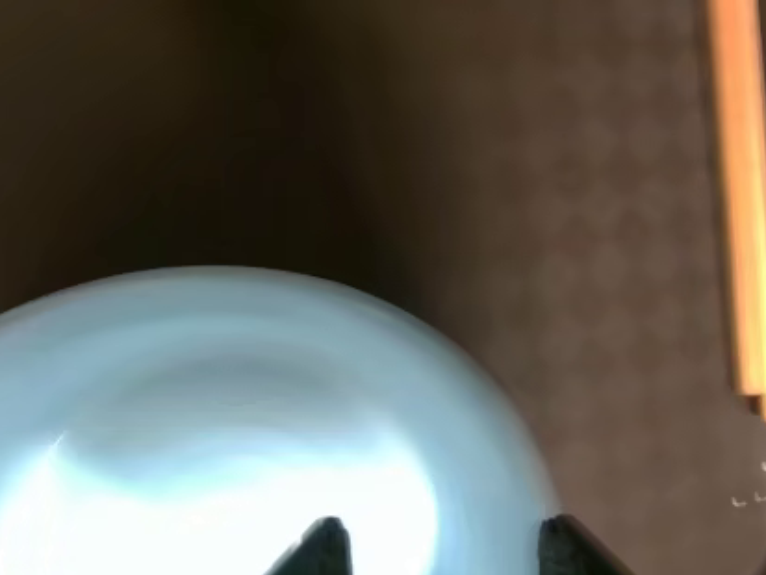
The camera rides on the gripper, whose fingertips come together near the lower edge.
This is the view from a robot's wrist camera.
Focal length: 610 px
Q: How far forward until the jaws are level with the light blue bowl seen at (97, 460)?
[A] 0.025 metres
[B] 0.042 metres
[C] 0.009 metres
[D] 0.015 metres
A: [A]
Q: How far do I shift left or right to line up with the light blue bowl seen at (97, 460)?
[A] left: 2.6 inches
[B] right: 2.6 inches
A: [A]
